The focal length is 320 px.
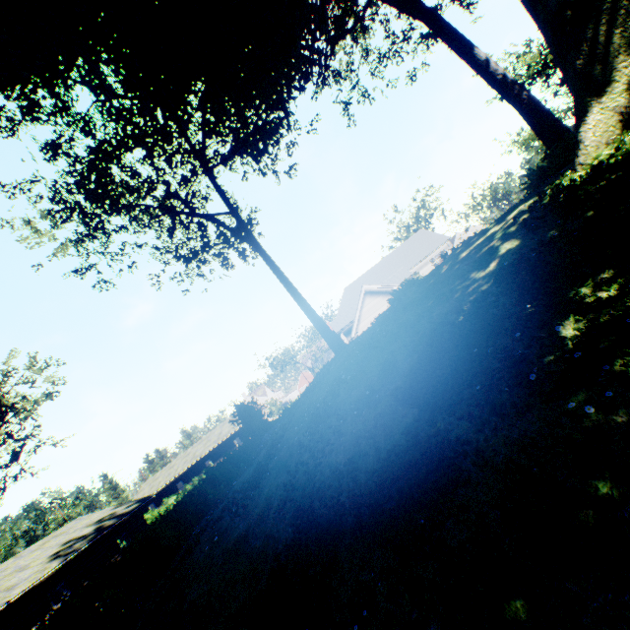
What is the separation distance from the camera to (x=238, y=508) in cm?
858

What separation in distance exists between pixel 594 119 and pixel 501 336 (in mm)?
5231

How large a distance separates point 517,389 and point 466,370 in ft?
3.12

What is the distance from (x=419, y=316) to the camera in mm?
7664

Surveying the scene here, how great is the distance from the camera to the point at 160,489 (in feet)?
144

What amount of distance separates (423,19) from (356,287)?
3649 cm

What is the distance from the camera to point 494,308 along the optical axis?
528cm

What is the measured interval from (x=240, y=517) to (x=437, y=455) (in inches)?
242

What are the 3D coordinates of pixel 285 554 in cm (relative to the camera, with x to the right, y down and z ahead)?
(-46, 380, 499)

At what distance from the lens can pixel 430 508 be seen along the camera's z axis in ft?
11.5

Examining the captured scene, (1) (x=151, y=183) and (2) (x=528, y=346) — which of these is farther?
(1) (x=151, y=183)

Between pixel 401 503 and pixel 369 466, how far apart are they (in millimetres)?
1167

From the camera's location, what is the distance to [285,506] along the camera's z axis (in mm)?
6238

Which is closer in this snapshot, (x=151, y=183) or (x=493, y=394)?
(x=493, y=394)

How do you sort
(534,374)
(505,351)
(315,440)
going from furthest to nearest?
(315,440), (505,351), (534,374)

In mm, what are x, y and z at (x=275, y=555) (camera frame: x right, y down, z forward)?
(-643, 3880, 5078)

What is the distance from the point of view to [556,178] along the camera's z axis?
287 inches

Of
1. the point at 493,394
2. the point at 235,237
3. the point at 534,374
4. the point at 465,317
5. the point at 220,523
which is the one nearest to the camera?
the point at 534,374

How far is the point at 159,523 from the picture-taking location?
15.0 meters

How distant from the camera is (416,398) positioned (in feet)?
17.1

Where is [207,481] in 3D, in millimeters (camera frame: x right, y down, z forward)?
(-6453, 9990, 18859)

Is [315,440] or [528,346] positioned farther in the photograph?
[315,440]

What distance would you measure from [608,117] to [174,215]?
74.3 ft
